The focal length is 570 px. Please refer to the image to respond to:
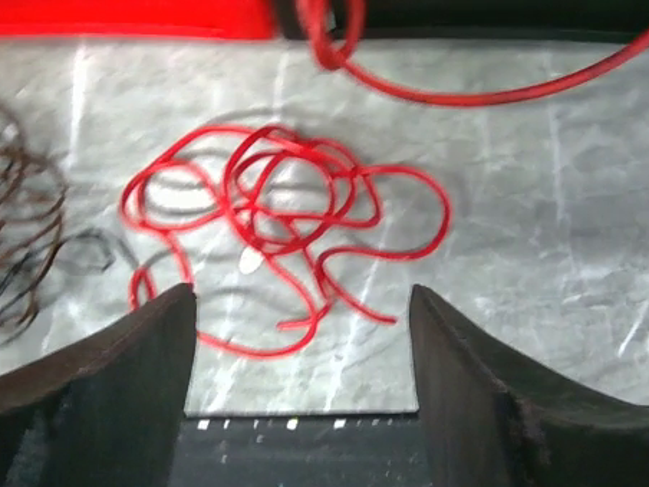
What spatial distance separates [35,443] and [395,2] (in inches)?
5.14

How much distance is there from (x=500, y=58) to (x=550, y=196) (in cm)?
5.1

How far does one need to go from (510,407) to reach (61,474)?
0.06m

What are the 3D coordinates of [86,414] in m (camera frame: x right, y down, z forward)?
(-0.033, 0.024, 0.079)

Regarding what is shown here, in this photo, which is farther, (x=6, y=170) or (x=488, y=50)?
(x=6, y=170)

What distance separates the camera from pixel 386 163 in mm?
203

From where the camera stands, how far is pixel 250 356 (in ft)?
0.79

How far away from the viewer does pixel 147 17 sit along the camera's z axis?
16.2 cm

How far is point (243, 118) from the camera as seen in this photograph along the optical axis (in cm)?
20.5

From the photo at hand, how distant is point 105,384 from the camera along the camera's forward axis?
8.5 cm

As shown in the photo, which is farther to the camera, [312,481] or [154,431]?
[312,481]

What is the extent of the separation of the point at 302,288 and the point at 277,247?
0.063 ft

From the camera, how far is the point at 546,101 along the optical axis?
0.614ft

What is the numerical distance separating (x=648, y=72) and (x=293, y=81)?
117mm

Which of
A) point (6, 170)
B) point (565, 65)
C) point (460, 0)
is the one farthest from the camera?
point (6, 170)

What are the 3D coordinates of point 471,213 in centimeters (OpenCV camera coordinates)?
(5.3, -1.1, 20.5)

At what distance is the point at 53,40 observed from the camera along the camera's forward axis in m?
0.20

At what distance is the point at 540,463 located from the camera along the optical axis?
0.06 m

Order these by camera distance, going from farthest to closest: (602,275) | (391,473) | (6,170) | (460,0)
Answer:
(391,473) → (6,170) → (602,275) → (460,0)

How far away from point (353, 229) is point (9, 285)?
6.12 inches

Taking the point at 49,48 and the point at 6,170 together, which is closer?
the point at 49,48

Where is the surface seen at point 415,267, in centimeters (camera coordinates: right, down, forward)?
(3.5, 0.9, 21.5)

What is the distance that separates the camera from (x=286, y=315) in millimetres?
231
